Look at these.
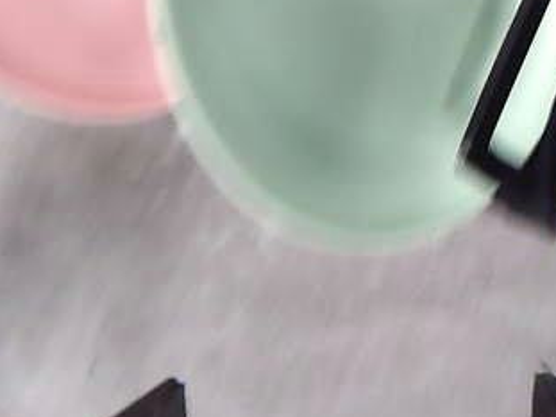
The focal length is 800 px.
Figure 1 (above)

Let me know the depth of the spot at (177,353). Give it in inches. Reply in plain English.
I'd estimate 17.1 in.

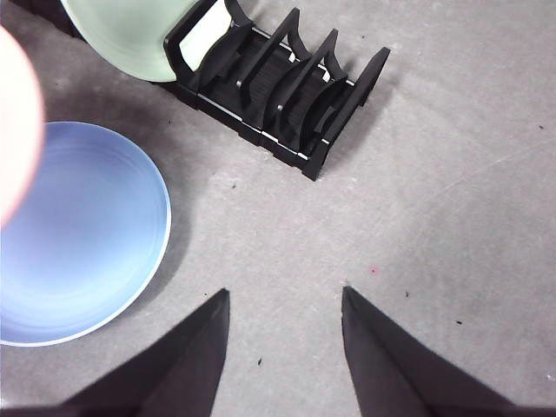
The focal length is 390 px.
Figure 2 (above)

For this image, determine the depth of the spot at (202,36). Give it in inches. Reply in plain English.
Its depth is about 15.8 in.

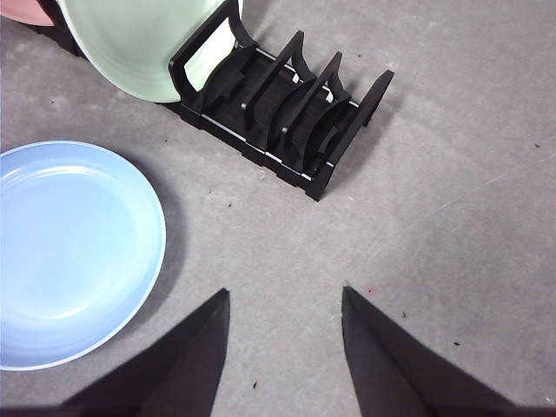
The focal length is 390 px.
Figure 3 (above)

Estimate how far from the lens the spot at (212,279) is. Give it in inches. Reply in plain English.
Around 14.2 in.

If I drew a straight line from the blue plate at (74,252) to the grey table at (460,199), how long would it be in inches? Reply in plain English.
It's about 14.9 in.

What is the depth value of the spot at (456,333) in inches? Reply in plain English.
Somewhere near 14.2 in.

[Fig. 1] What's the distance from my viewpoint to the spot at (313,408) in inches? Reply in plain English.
15.2 in.

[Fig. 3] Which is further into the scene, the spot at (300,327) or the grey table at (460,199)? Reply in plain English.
the grey table at (460,199)

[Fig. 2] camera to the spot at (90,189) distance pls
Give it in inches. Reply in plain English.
It's 14.7 in away.

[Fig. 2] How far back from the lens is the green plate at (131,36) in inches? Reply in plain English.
The green plate at (131,36) sits about 14.2 in away.

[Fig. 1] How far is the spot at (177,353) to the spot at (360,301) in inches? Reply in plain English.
About 4.3 in apart.

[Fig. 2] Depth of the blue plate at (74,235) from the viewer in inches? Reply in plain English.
The blue plate at (74,235) sits about 14.2 in away.

